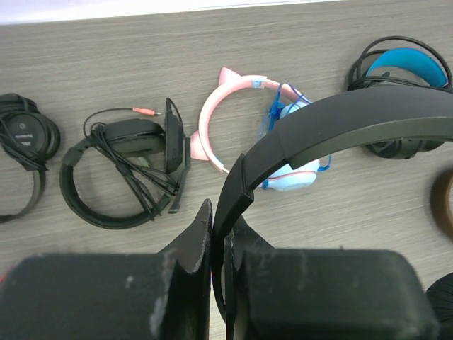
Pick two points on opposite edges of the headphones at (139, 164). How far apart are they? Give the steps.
True size ~ 17.6 cm
Opposite edges: (60, 179), (189, 155)
Size in the image = sqrt((189 - 60)**2 + (179 - 155)**2) = 131 px
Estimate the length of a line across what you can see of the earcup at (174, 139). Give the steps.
True size ~ 7.7 cm
Opposite edges: (174, 115), (174, 171)
Size in the image = 171 - 115 = 56 px
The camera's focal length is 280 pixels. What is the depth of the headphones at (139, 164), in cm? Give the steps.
Distance from the camera = focal length * true size / size in the image = 280 * 17.6 / 131 = 37.6 cm
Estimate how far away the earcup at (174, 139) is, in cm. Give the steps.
Distance from the camera = focal length * true size / size in the image = 280 * 7.7 / 56 = 38.5 cm
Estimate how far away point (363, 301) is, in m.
0.031
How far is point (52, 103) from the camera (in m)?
0.436
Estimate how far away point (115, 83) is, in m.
0.455
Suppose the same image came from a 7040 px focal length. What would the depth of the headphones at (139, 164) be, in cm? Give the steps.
Distance from the camera = focal length * true size / size in the image = 7040 * 17.6 / 131 = 945.8 cm
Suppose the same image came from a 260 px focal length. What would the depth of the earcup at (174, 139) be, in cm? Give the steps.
Distance from the camera = focal length * true size / size in the image = 260 * 7.7 / 56 = 35.8 cm
